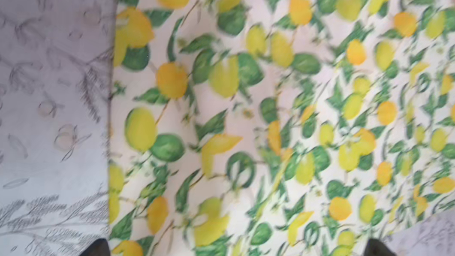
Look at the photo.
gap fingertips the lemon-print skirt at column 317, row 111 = 15.8cm
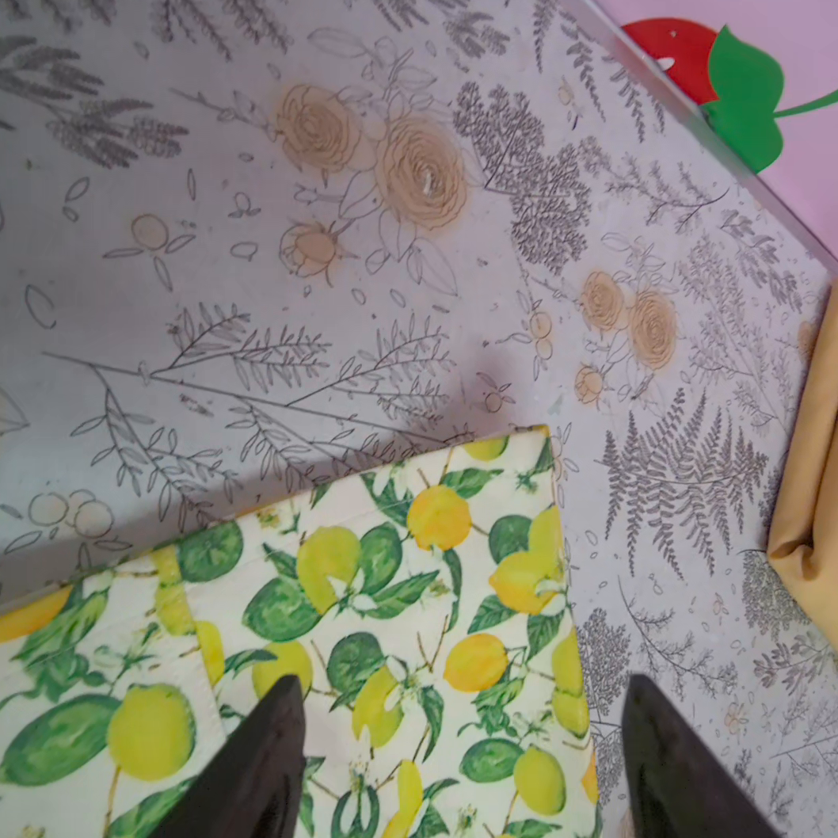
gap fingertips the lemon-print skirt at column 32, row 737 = 11.9cm
